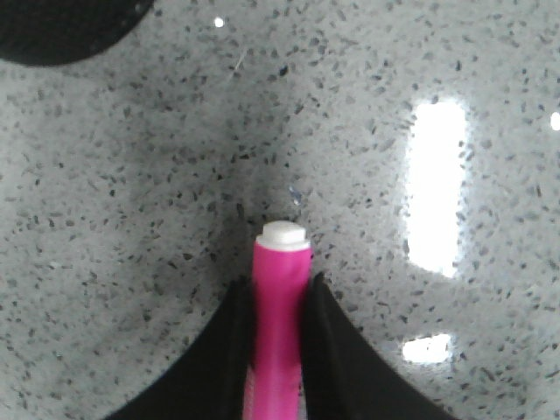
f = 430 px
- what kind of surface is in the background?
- it's a shiny grey speckled surface, like polished stone.
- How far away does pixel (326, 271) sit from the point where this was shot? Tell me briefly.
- The camera sees pixel (326, 271) at a depth of 12.5 centimetres.
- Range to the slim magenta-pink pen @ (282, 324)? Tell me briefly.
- The slim magenta-pink pen @ (282, 324) is at a depth of 10.1 centimetres.
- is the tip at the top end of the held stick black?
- no, it's white
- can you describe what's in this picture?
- a bright pink stick with a white tip sits between dark gripper fingers over a glossy speckled grey surface, with part of a black rounded object at the top left.
